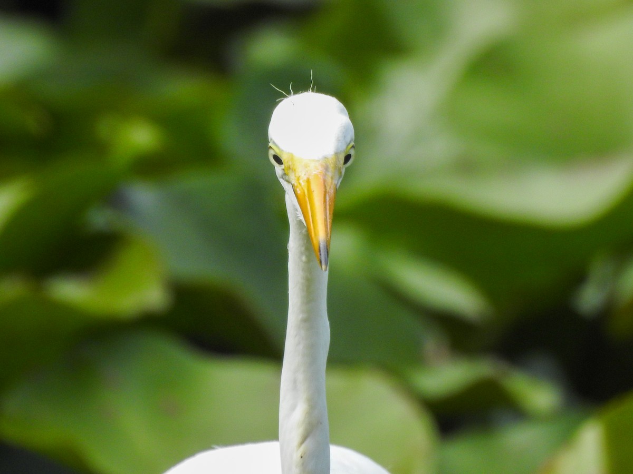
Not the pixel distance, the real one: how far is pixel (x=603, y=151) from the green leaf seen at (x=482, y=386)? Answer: approx. 21.5 cm
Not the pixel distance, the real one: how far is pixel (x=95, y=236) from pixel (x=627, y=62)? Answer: approx. 38.9 cm
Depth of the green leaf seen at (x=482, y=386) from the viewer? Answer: approx. 73.9 cm
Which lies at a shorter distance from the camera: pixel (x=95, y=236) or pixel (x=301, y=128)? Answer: pixel (x=301, y=128)
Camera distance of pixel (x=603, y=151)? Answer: approx. 86.3 cm
